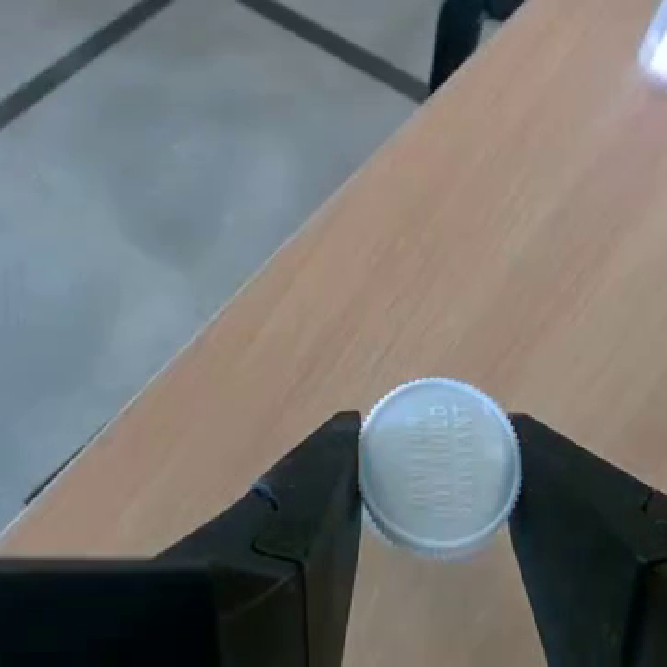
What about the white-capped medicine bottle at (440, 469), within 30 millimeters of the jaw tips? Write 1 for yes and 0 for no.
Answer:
1
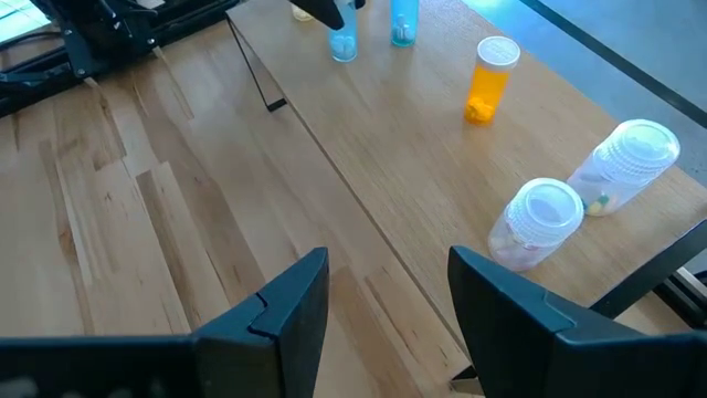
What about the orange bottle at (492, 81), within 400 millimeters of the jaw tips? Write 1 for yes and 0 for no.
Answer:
1
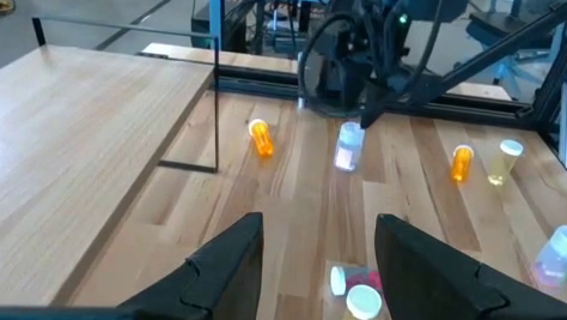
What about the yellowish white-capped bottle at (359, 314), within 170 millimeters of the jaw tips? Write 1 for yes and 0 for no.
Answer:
0
